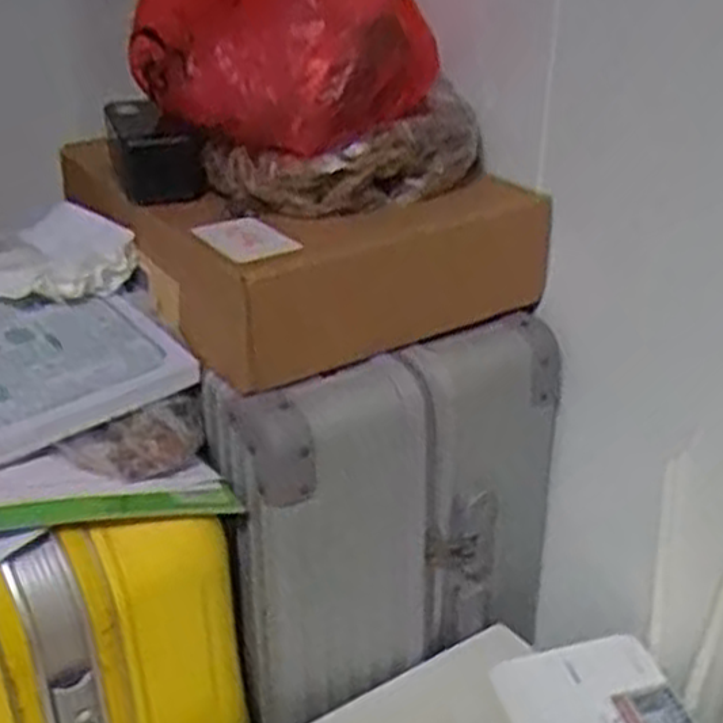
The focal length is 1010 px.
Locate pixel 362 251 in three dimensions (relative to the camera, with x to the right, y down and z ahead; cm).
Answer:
(0.1, -7.3, 67.3)

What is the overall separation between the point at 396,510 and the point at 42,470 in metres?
0.242

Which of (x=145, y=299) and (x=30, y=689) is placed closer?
(x=30, y=689)

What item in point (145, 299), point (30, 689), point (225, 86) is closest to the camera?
point (30, 689)

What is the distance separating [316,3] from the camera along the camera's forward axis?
0.680 m

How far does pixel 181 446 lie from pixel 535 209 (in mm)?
304

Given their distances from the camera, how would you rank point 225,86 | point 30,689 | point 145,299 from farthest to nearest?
point 145,299, point 225,86, point 30,689

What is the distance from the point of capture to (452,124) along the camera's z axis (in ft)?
2.359

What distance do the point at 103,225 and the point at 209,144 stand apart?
112mm

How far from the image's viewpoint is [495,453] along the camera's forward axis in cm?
77.1

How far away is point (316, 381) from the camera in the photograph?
676mm

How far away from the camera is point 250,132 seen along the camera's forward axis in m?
0.702

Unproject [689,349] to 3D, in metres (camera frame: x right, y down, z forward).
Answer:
(0.253, -0.009, 0.778)

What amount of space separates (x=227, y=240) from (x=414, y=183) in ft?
0.464

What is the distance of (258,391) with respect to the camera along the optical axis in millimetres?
665

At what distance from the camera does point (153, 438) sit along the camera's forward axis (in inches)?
26.31

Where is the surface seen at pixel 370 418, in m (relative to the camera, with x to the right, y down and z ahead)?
(0.006, 0.038, 0.672)

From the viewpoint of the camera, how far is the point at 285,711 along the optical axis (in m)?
0.736

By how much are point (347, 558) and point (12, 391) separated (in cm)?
25.3

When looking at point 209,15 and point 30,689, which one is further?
point 209,15

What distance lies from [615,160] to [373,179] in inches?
6.88

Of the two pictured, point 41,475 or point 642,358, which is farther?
point 642,358

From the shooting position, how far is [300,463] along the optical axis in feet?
2.173
